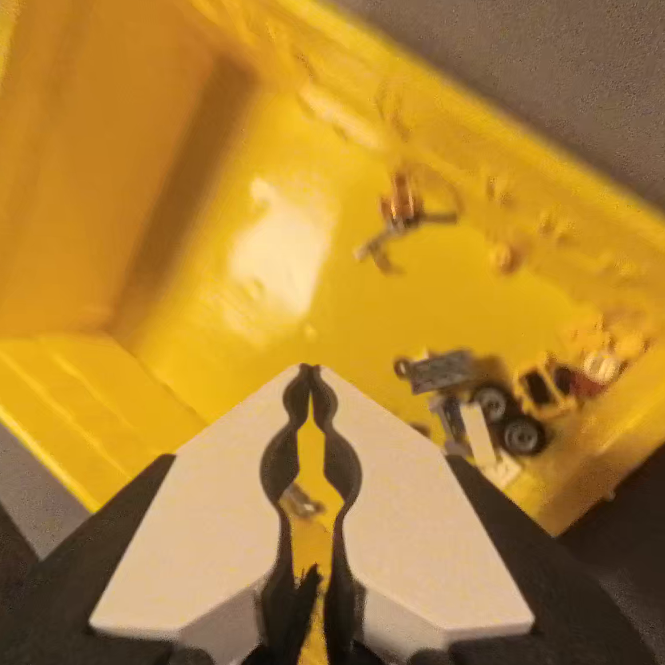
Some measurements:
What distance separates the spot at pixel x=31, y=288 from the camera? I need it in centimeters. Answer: About 26 cm.
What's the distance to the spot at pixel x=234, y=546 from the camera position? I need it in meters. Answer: Estimated at 0.07 m.
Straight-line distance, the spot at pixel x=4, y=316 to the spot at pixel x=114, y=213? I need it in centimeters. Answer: About 9 cm, straight-line.
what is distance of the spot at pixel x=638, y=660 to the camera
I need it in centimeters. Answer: The depth is 6 cm.
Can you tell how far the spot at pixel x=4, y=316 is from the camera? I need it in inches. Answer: The depth is 10 in.
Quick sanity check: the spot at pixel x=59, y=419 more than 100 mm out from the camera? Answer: yes
